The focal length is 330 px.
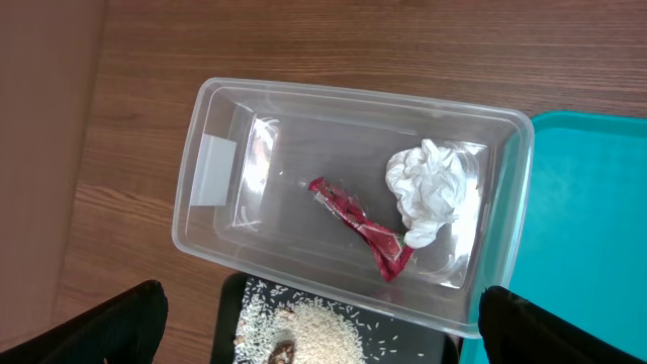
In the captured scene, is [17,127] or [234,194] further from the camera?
[17,127]

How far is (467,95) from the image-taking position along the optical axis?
1.201 ft

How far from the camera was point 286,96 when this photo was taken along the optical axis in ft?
1.117

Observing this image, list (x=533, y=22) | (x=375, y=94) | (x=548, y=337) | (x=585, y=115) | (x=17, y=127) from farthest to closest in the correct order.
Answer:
1. (x=17, y=127)
2. (x=533, y=22)
3. (x=585, y=115)
4. (x=375, y=94)
5. (x=548, y=337)

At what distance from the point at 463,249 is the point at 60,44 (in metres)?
0.631

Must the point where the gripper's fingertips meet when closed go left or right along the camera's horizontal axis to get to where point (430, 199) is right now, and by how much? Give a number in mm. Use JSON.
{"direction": "right", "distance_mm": 101}

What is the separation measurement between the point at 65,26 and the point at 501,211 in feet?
2.119

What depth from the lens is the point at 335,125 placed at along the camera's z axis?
0.404 metres

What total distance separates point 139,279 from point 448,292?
1.434 feet

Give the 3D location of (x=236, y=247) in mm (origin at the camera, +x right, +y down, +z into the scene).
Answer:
(-113, 81, 417)

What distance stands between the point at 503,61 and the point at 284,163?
27.8 cm

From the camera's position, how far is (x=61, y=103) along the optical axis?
502 millimetres

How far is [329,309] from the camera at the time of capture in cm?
39.6

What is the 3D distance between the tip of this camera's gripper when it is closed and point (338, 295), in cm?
21.3

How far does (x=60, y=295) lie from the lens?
539 mm

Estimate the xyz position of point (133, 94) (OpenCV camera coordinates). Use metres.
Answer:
(-0.301, -0.140, 0.514)

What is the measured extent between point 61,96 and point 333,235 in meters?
0.472

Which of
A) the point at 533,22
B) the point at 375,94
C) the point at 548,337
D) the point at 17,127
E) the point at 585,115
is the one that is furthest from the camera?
the point at 17,127

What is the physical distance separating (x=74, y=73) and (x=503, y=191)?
0.627 meters

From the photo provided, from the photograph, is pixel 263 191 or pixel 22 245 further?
pixel 22 245

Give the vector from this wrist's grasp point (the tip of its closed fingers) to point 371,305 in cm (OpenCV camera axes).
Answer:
(4.1, 7.2, 18.8)

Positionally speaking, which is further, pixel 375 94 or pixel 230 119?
pixel 230 119

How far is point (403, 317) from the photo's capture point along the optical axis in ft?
0.910

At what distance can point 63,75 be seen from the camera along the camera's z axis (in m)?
0.500

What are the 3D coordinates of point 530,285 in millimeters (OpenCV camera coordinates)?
(211, 105, 335)

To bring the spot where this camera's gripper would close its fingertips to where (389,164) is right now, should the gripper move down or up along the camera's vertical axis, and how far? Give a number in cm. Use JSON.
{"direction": "up", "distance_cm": 5.3}

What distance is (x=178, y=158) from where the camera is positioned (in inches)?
18.97
